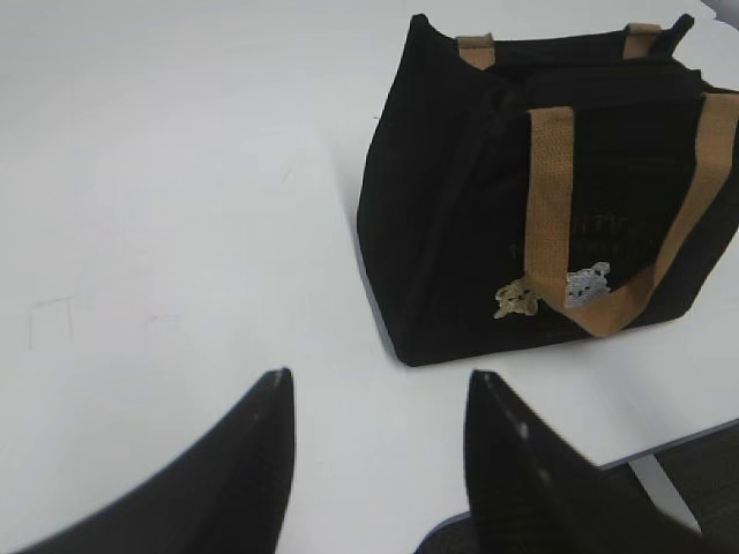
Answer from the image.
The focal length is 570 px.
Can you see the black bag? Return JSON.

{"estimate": true}

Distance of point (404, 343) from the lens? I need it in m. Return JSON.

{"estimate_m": 0.43}

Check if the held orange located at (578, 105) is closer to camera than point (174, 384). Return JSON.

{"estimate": null}

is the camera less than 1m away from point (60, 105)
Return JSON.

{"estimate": true}

